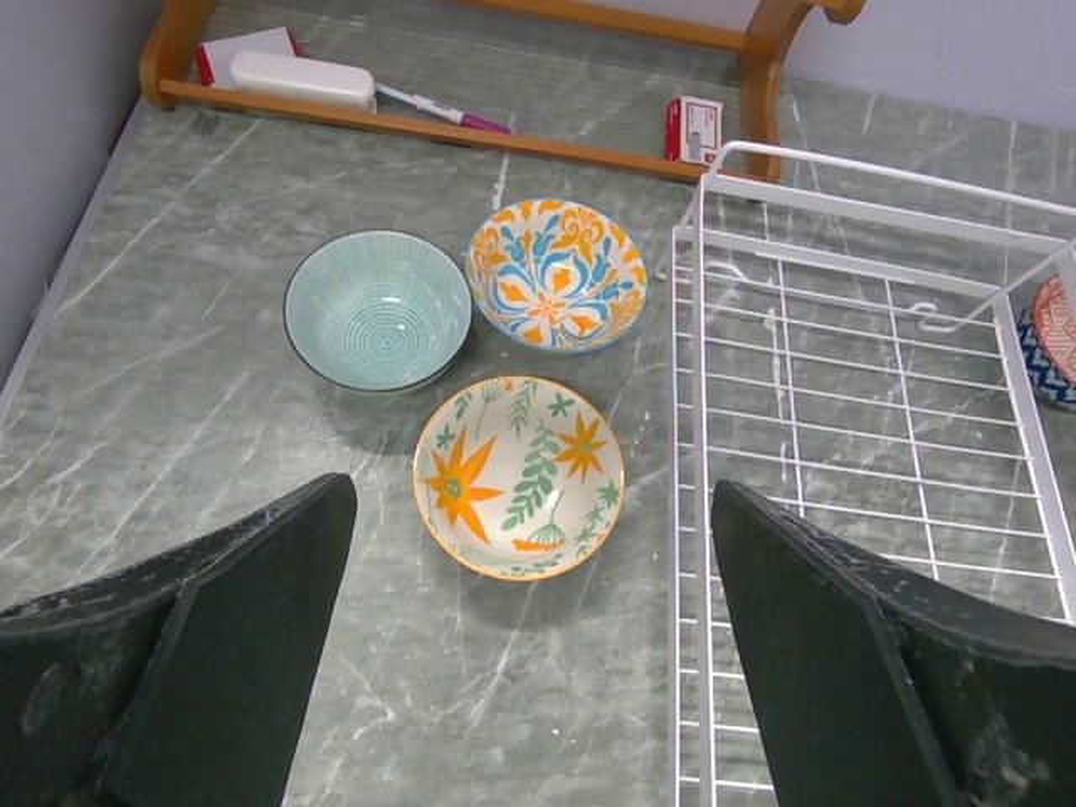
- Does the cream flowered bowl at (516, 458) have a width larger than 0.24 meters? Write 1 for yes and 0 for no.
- 0
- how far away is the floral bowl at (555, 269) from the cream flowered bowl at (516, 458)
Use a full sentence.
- The distance from the cream flowered bowl at (516, 458) to the floral bowl at (555, 269) is 0.148 meters.
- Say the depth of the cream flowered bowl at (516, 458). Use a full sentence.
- The camera depth at the cream flowered bowl at (516, 458) is 0.422 meters.
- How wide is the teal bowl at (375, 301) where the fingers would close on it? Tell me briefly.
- The teal bowl at (375, 301) has a width of 0.111 meters.
